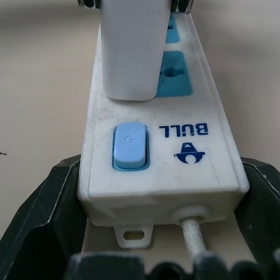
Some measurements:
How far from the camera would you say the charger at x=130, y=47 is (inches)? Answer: 3.1 inches
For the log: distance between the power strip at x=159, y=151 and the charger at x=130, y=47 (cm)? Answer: 3.7 centimeters
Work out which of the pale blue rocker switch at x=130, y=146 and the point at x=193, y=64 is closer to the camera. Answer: the pale blue rocker switch at x=130, y=146
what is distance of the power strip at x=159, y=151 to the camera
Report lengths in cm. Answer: 7.9 centimeters
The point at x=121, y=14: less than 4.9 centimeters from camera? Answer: no
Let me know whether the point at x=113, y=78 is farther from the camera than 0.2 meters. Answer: no
